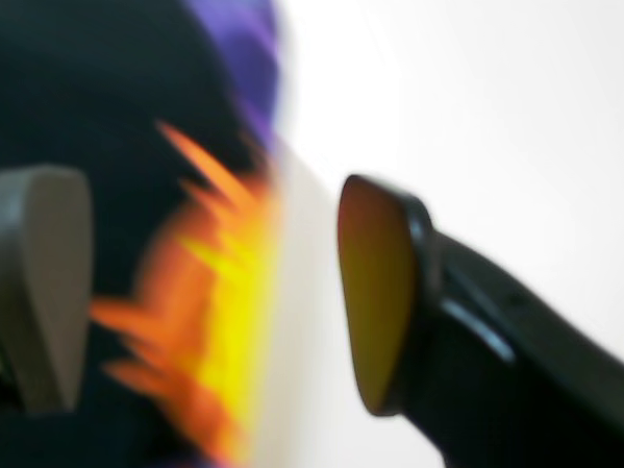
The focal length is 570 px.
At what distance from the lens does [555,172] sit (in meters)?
0.28

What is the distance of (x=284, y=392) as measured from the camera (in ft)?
0.77

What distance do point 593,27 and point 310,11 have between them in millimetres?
134

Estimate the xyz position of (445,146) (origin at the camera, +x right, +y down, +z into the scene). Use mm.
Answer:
(57, -39, 271)

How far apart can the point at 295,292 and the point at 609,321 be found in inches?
5.06

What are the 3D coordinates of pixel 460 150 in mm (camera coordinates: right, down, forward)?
(64, -37, 272)

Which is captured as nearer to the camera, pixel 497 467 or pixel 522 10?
pixel 497 467

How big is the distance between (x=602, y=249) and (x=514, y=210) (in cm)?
3.9

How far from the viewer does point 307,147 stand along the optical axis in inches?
10.27

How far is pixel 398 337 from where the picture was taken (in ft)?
0.29

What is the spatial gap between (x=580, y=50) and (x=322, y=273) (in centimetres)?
16.3

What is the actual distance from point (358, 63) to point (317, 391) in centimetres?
15.0

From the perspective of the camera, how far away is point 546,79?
0.29 m

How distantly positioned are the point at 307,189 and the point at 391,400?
0.17 meters

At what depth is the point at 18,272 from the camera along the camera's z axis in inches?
2.95

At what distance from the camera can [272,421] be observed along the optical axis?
0.757ft

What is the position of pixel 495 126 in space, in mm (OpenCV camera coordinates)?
(80, -48, 277)

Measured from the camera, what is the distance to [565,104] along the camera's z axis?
286 millimetres

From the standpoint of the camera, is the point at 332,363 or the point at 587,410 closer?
the point at 587,410

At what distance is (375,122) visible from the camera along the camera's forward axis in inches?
10.62
